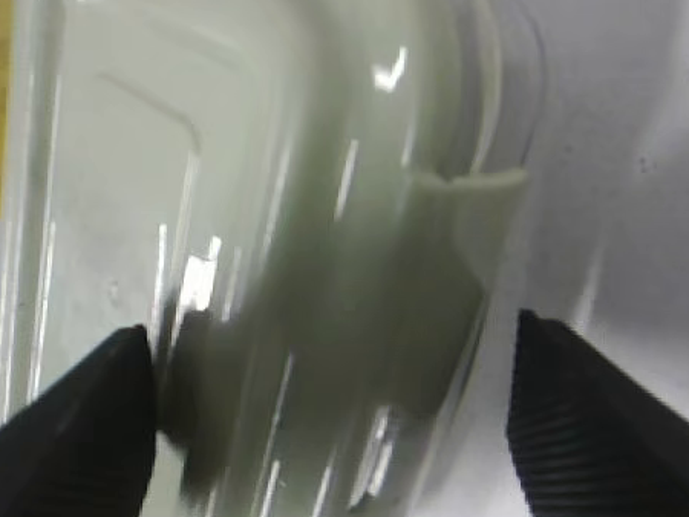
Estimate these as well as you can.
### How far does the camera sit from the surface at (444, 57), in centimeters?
8.8 cm.

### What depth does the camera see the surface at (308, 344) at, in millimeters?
101 mm.

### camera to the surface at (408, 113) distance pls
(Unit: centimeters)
8.9 cm.

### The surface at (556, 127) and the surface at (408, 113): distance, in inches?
2.2 in.

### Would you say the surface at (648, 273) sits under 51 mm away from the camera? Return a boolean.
False

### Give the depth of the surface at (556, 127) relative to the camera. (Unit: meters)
0.134 m.

